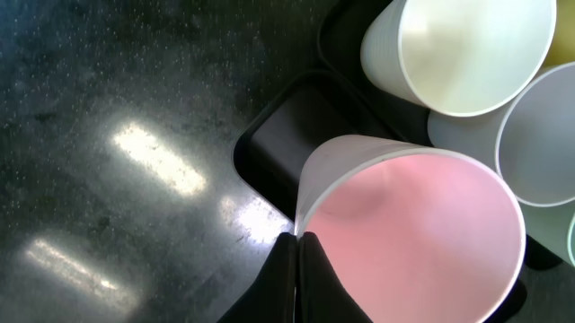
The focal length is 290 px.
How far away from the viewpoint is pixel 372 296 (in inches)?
4.75

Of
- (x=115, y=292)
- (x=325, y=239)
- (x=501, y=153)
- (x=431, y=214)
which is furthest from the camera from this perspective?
(x=115, y=292)

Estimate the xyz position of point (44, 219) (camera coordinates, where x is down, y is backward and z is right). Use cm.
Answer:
(4.4, -22.1, -18.2)

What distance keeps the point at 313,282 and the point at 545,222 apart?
19.8 centimetres

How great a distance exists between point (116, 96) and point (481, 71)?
234 mm

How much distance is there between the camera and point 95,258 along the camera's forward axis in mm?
232

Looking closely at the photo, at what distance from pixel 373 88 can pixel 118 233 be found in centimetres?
23.0

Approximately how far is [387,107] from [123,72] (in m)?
0.197

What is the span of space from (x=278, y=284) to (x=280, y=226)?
0.175 meters

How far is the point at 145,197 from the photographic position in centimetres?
22.6

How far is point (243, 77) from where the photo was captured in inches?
8.39

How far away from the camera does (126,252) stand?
9.21 inches

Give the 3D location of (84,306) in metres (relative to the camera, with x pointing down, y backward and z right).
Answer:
(0.120, -0.240, -0.164)

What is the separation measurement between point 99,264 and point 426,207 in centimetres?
24.4

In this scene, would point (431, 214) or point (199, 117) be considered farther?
point (199, 117)

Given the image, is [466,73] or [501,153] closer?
[466,73]

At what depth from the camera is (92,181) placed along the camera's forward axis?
21.9cm

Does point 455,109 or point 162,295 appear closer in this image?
point 455,109

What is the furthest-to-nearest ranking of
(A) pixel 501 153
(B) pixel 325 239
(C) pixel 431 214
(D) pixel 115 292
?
(D) pixel 115 292 → (A) pixel 501 153 → (B) pixel 325 239 → (C) pixel 431 214

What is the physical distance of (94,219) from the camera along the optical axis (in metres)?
0.225

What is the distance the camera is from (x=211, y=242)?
240 mm

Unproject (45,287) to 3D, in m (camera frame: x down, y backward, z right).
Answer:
(0.101, -0.233, -0.190)

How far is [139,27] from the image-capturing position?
0.199m
